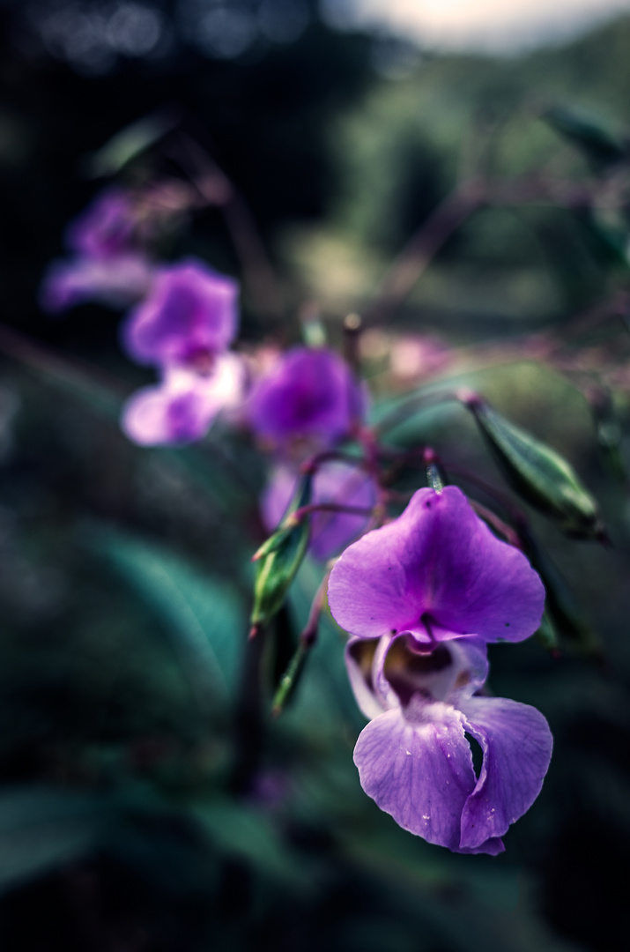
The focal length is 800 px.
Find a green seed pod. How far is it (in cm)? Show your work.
Location: (282, 557)
Opposite edges: (257, 623), (308, 475)
Span in the image = √((308 - 257)² + (623 - 475)²) = 157 px
Real span ≈ 1.9 cm
Distance from the camera = focal length · real span / span in the image = 800 · 1.9 / 157 = 9.7 cm
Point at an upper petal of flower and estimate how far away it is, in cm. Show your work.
Location: (437, 576)
Opposite edges: (332, 570), (542, 583)
Span in the image = √((542 - 332)² + (583 - 570)²) = 210 px
Real span ≈ 2.1 cm
Distance from the camera = focal length · real span / span in the image = 800 · 2.1 / 210 = 8.0 cm
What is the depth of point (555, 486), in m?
0.10
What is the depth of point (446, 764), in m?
0.08
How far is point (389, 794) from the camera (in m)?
0.08
